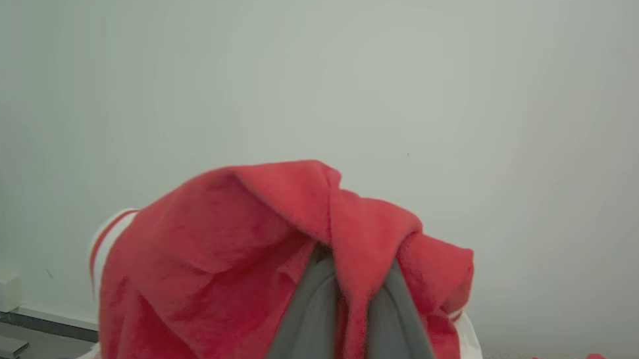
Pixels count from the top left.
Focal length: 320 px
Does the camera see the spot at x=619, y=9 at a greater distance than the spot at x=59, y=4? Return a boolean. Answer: false
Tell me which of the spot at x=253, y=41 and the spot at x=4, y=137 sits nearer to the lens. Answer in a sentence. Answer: The spot at x=253, y=41 is closer to the camera.
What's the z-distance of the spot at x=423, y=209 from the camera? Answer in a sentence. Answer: I'd say 67.0 cm.
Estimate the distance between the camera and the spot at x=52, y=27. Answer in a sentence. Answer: The camera is 76.4 cm from the spot at x=52, y=27.
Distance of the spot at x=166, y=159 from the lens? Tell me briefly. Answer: Looks like 76.7 cm.
